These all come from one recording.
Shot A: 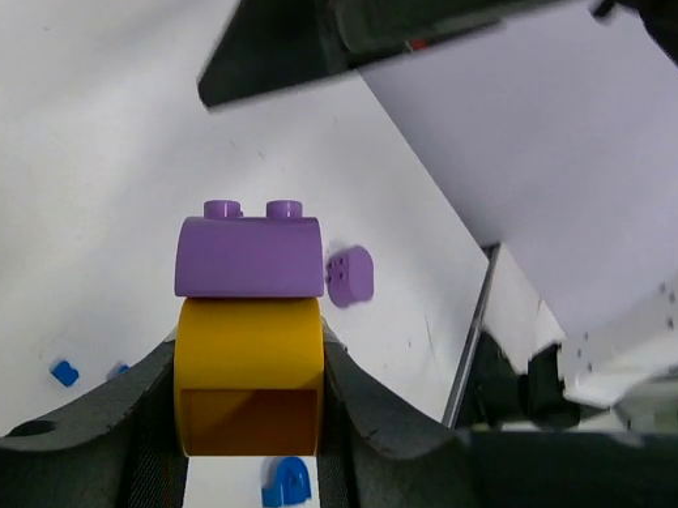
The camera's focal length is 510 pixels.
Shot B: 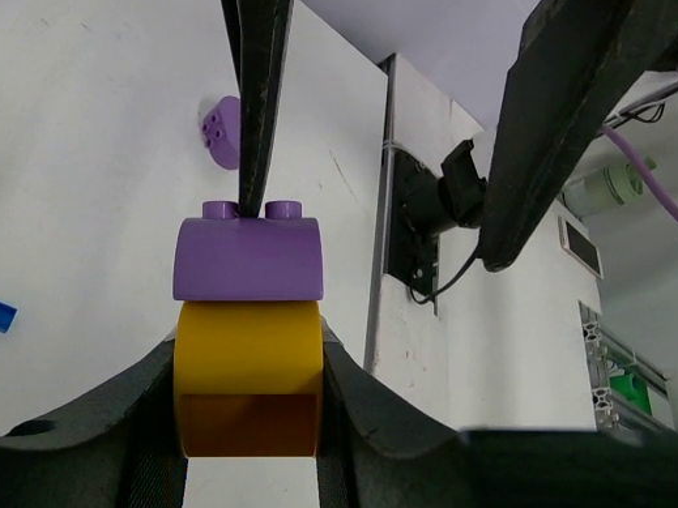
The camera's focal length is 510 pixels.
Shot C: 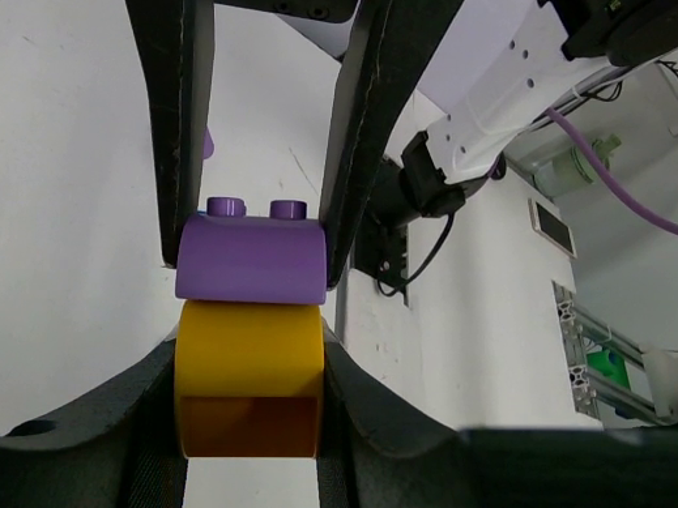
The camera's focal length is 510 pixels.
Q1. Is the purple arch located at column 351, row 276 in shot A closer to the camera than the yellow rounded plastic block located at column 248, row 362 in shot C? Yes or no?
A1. no

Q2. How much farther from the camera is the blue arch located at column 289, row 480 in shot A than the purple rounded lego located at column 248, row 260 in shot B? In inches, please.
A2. 12

